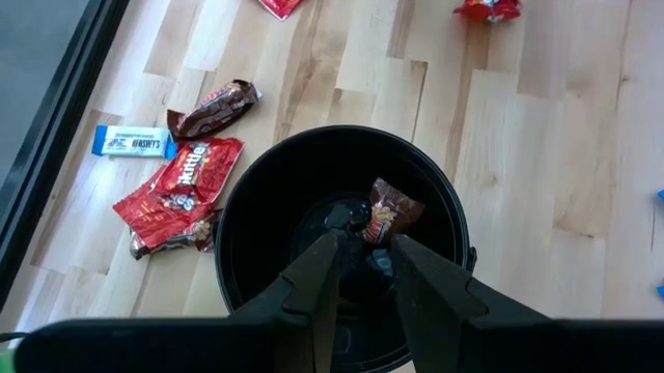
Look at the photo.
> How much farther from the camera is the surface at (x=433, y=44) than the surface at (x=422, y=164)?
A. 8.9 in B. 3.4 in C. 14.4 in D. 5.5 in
D
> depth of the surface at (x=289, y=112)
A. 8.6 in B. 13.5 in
B
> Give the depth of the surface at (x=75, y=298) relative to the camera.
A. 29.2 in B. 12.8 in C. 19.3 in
B
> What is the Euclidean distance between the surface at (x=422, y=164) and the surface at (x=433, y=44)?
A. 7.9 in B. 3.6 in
A
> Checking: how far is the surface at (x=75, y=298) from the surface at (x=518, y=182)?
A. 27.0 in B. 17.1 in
B
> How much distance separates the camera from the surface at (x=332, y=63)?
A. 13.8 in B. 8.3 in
A
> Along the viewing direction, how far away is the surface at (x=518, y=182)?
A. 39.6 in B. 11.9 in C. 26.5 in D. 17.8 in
B
